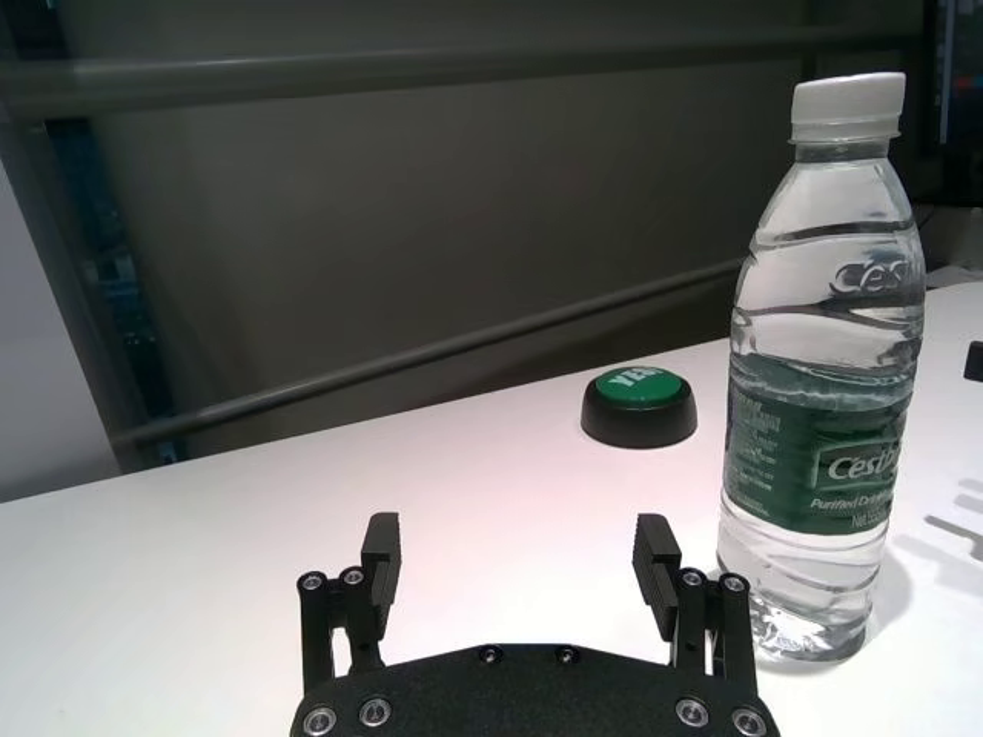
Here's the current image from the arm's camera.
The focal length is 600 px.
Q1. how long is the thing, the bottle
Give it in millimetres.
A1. 233

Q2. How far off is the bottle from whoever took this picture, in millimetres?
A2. 208

